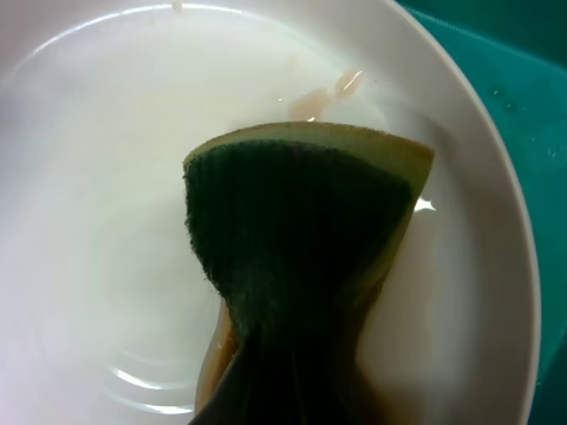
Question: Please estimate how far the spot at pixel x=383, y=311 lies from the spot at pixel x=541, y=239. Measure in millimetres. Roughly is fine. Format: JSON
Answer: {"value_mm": 46}

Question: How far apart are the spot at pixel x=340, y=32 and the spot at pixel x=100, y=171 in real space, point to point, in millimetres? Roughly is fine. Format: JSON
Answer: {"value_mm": 83}

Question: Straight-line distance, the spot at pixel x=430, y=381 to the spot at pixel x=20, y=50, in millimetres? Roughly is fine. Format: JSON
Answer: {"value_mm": 156}

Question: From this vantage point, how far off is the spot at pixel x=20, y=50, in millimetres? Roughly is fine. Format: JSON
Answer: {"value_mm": 115}

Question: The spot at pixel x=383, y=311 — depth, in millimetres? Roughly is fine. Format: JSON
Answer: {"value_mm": 109}

